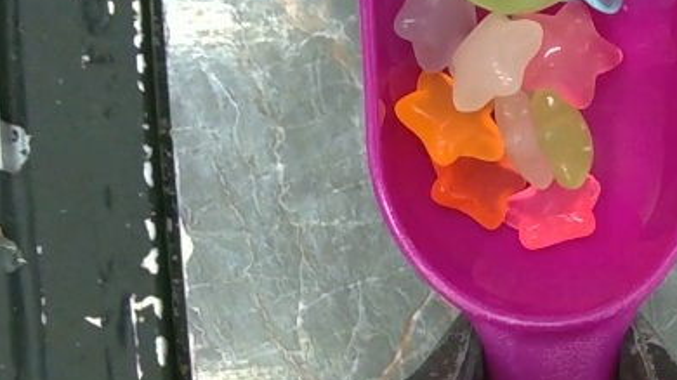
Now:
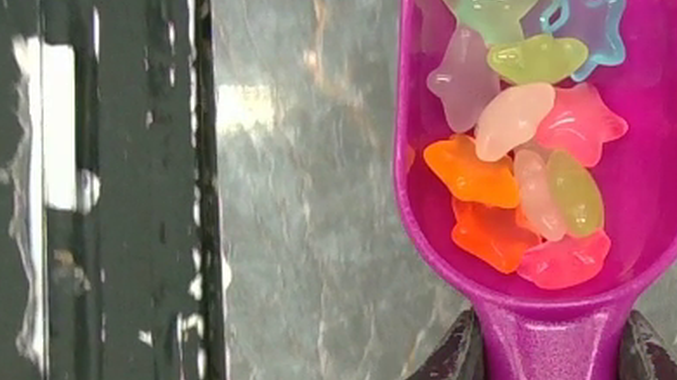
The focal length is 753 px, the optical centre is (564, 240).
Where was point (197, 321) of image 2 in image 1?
[153, 301]
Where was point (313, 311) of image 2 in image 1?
[290, 287]
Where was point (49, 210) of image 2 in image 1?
out of view
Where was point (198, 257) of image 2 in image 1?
[153, 226]
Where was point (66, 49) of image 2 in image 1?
out of view
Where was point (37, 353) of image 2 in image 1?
out of view
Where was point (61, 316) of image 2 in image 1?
out of view
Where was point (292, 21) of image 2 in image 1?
out of view
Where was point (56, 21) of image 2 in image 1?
out of view
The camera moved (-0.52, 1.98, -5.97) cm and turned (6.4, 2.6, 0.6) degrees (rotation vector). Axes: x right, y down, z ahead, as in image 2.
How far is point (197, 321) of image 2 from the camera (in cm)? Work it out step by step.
Match in image 1: (153, 301)
Lens distortion: small
Without the rotation = (153, 301) rotated by (-6.4, -2.6, -0.6) degrees = (101, 394)
Parallax in x = 101 - 197 = -96 px
Pixels from centre = 101 - 564 = -463 px
Depth = (focal length · move right - pixels from centre · move ahead) / parallax = (753 · (-0.52) - (-463) · (-5.97)) / (-96) = (-391.56 - 2764.11) / (-96) = -3155.67 / (-96) = 32.9 cm
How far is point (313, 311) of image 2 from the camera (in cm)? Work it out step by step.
Match in image 1: (290, 287)
Lens distortion: small
Without the rotation = (290, 287) rotated by (-6.4, -2.6, -0.6) degrees = (247, 377)
Parallax in x = 247 - 313 = -66 px
Pixels from centre = 247 - 564 = -317 px
Depth = (focal length · move right - pixels from centre · move ahead) / parallax = (753 · (-0.52) - (-317) · (-5.97)) / (-66) = (-391.56 - 1892.49) / (-66) = -2284.05 / (-66) = 34.6 cm
